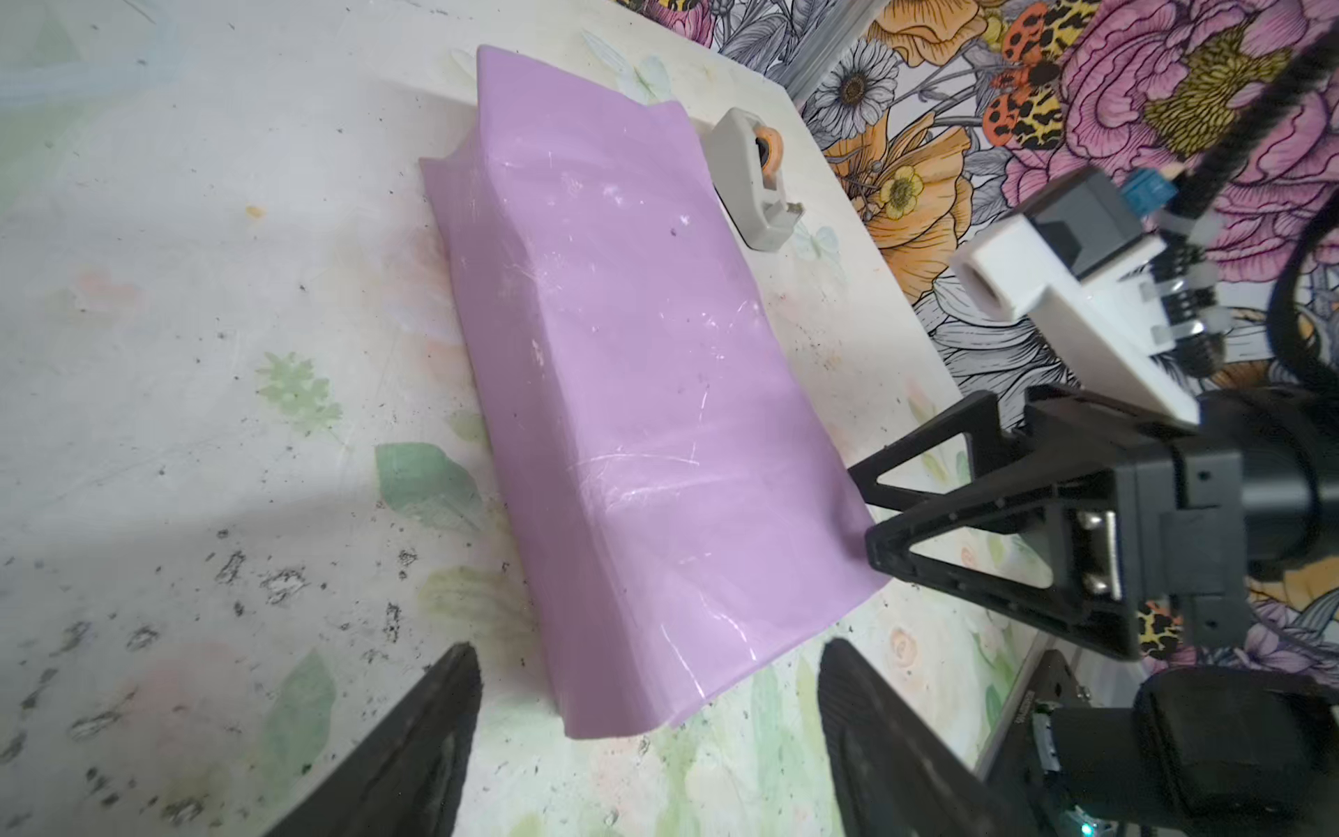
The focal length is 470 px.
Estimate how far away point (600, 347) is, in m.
0.177
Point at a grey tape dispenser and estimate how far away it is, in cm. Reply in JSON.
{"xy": [750, 182], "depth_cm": 42.5}
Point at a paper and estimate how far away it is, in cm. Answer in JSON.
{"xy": [637, 405], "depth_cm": 17.5}
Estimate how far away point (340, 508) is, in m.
0.178
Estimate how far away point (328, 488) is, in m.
0.178
